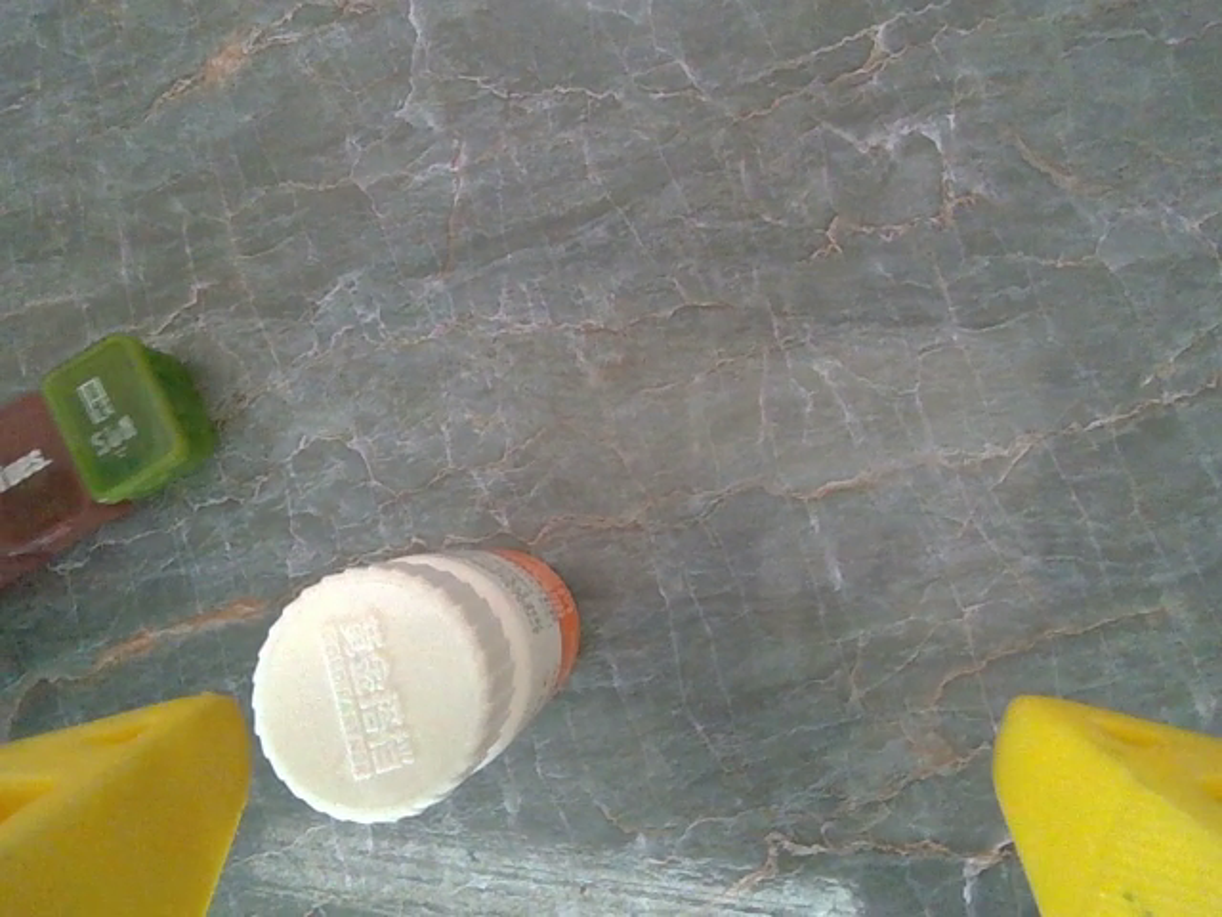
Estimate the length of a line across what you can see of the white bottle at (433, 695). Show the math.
Physical span ≈ 3.9 cm
Opposite edges: (338, 575), (485, 761)
Apparent span = √((485 - 338)² + (761 - 575)²) = 237 px
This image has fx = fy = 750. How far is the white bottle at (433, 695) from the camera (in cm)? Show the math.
Distance from the camera = focal length × physical span / apparent span = 750 × 3.9 / 237 = 12.3 cm
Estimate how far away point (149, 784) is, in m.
0.075
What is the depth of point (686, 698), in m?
0.194
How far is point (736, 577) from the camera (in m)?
0.196
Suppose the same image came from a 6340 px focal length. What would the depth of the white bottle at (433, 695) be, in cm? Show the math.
Distance from the camera = focal length × physical span / apparent span = 6340 × 3.9 / 237 = 104.3 cm
